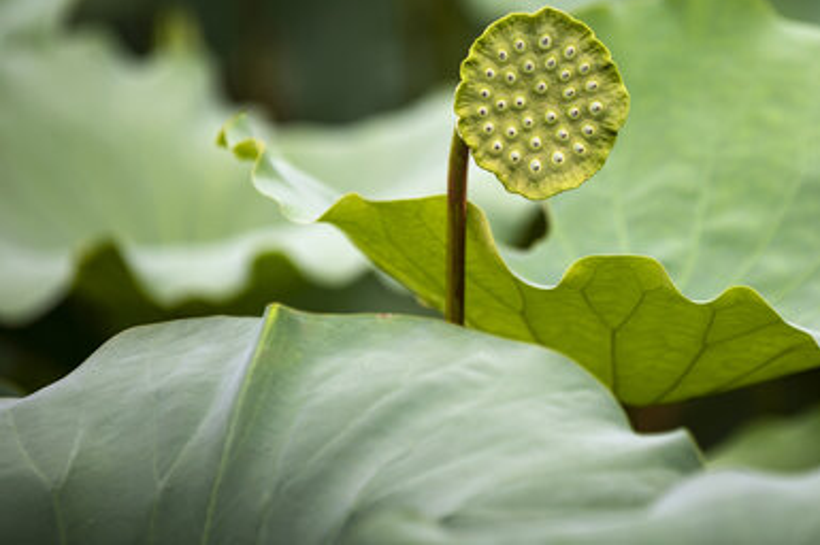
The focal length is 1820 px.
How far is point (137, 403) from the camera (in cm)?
94.8
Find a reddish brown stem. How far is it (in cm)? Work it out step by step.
Position in the image: (456, 228)
Opposite edges: (454, 322), (456, 130)
Apparent span = √((456 − 454)² + (322 − 130)²) = 192 px
Real span ≈ 10.0 cm
Depth = focal length × real span ÷ apparent span = 1820 × 10.0 ÷ 192 = 94.8 cm
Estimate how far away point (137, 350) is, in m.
0.982
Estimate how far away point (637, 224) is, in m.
1.191
